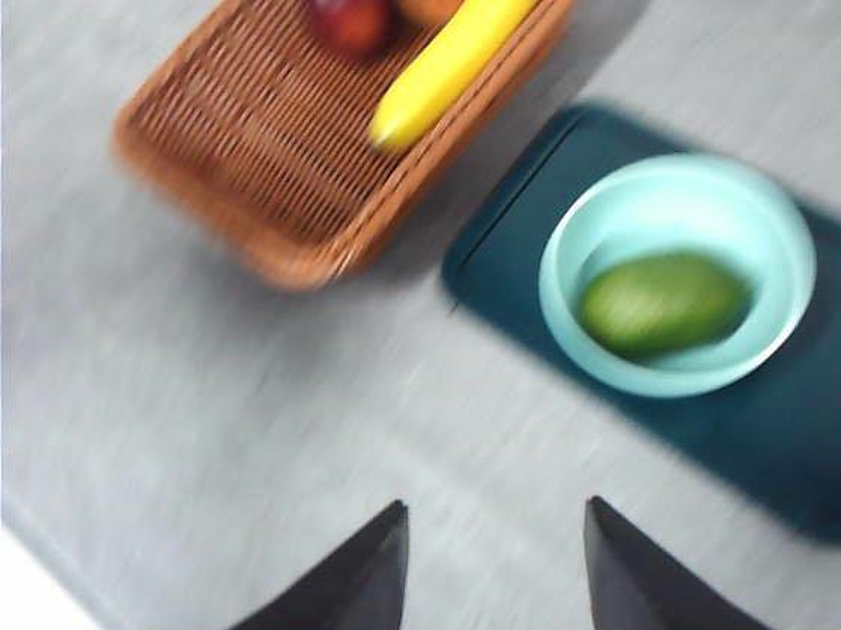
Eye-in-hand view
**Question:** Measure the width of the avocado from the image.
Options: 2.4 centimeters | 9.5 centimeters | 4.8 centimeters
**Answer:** 4.8 centimeters

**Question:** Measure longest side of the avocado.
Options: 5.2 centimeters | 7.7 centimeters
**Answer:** 7.7 centimeters

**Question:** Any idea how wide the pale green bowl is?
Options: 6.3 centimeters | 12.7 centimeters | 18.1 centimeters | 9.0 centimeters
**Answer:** 12.7 centimeters

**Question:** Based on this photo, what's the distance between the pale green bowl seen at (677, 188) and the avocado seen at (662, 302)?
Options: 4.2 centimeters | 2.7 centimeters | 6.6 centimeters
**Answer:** 6.6 centimeters

